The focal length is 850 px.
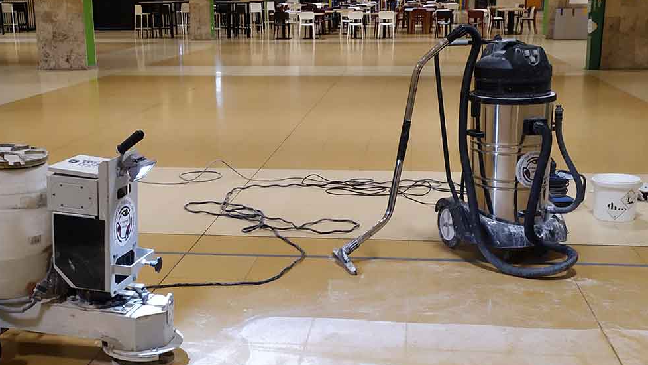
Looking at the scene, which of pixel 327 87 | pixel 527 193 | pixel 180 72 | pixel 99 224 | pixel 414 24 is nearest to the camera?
pixel 99 224

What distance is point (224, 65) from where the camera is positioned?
14138mm

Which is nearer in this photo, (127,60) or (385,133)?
(385,133)

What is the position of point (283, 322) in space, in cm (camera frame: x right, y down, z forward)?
(-16, 54, 324)

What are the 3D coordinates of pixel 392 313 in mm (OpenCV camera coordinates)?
(269, 516, 3336)

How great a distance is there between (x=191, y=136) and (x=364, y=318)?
4375 millimetres

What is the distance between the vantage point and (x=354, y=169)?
594cm

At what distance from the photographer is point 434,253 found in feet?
13.5

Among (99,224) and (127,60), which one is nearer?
(99,224)

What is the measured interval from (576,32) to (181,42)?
9.23 m

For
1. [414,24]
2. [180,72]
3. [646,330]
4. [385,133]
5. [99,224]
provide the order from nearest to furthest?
[99,224], [646,330], [385,133], [180,72], [414,24]

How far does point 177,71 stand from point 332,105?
188 inches

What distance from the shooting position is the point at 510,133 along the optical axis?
3846 millimetres

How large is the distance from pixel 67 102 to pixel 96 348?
276 inches

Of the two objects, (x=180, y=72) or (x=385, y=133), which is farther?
(x=180, y=72)

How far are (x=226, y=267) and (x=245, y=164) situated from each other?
7.69 ft

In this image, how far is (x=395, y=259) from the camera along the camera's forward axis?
13.2 ft

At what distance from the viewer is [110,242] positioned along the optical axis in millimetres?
2672

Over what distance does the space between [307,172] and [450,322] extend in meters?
2.74

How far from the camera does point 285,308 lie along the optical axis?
339 centimetres

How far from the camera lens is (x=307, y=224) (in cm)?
454

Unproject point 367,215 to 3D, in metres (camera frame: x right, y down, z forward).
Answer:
(0.24, 0.18, 4.74)

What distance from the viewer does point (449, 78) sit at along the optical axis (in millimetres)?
12113
